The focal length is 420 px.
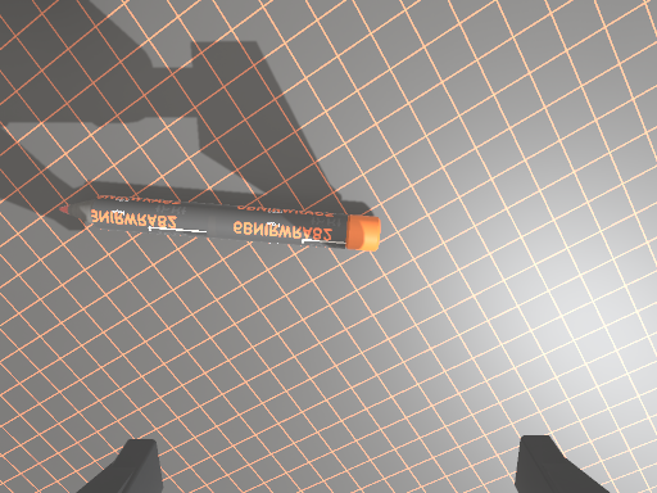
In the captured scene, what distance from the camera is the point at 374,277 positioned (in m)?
0.184

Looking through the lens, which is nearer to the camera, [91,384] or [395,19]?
[395,19]

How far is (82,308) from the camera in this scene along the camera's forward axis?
0.640 ft

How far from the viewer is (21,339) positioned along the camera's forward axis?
20.2 cm

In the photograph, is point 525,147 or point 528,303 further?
point 528,303

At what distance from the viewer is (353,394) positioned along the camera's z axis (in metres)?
0.203

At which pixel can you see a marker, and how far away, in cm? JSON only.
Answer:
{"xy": [230, 222], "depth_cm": 16.4}

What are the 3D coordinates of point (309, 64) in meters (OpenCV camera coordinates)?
(-0.007, -0.068, 0.158)

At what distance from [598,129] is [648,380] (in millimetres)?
120

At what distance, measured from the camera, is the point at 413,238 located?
17.7 centimetres

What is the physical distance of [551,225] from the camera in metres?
0.173

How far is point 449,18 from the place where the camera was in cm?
15.1

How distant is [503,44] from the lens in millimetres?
152

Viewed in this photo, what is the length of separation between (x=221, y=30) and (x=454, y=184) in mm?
106

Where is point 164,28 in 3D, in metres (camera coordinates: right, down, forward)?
(-0.061, -0.080, 0.156)

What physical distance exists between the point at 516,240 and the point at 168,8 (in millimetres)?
162

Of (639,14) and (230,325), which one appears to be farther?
(230,325)

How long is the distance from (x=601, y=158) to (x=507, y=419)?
12.6cm
